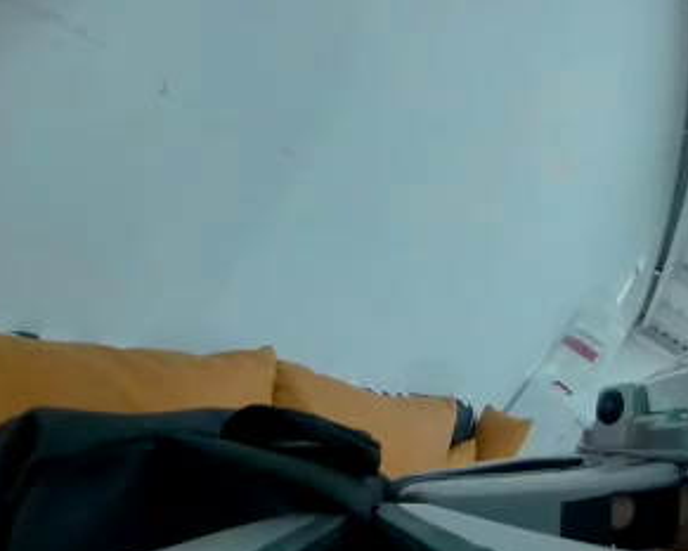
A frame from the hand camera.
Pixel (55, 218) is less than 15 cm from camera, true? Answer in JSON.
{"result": false}
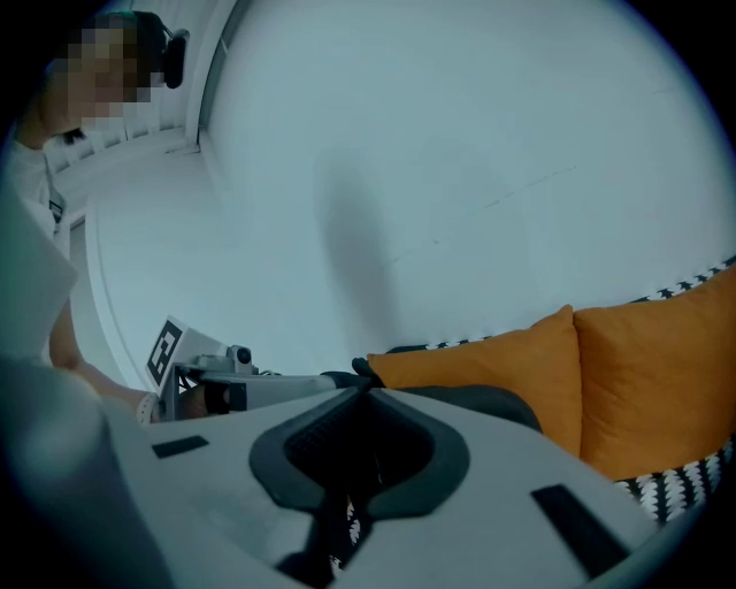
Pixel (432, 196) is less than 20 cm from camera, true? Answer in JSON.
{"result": false}
